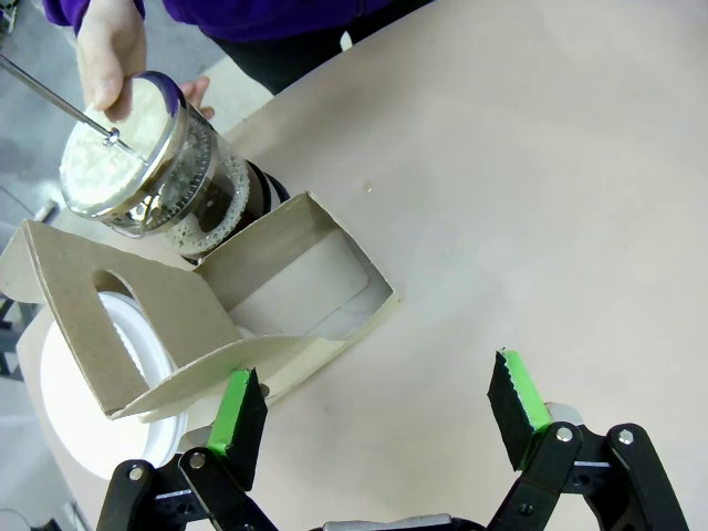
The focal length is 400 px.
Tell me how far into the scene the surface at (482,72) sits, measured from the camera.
332 mm.
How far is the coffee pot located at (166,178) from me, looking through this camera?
193 mm.
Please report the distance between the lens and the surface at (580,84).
311 mm.
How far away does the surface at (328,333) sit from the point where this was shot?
314 mm.
